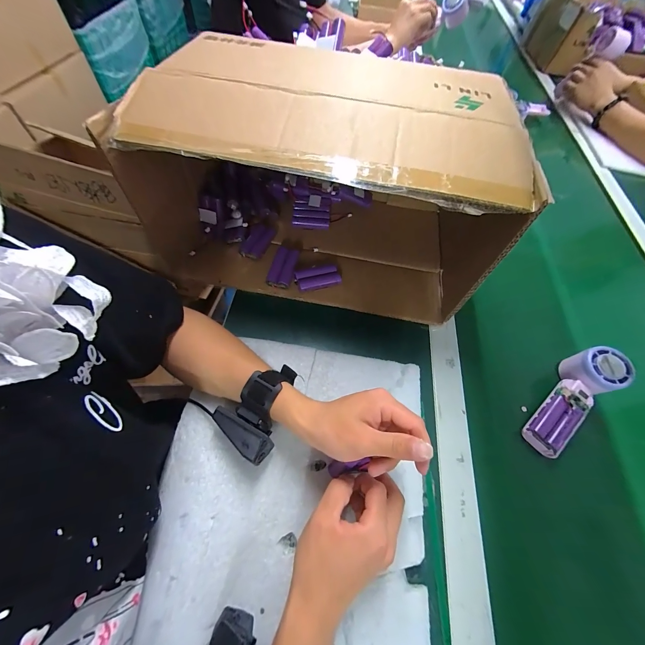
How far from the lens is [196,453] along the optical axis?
30.7 centimetres

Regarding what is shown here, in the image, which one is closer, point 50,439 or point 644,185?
point 50,439

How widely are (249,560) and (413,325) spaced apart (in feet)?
1.114

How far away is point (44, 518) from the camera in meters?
0.157

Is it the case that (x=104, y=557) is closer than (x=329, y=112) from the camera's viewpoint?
Yes

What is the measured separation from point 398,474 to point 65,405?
307 mm

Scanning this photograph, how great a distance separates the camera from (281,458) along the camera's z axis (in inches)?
12.41

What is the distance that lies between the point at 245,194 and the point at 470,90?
35.2cm

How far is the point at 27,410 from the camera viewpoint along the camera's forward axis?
6.43 inches

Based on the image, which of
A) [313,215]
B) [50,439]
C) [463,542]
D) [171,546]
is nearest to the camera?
[50,439]

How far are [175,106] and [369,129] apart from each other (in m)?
0.196

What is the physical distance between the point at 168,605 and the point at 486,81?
0.650m

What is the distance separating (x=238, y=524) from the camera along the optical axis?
0.280 m

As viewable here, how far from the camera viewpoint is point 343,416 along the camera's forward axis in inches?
10.07

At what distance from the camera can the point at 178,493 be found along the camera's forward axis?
0.936 feet

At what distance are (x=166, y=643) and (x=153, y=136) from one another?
0.435 metres

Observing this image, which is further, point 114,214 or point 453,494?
point 114,214

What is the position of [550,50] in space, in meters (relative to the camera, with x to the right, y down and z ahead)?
(0.822, -0.981, 1.020)

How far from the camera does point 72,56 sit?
1404mm

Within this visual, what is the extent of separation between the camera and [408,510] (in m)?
0.299

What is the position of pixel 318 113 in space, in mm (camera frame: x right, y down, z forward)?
(-4, -211, 286)

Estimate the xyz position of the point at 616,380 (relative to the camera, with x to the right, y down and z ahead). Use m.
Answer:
(0.370, 0.073, 0.355)

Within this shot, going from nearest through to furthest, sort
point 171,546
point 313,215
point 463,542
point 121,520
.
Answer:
point 121,520, point 171,546, point 463,542, point 313,215
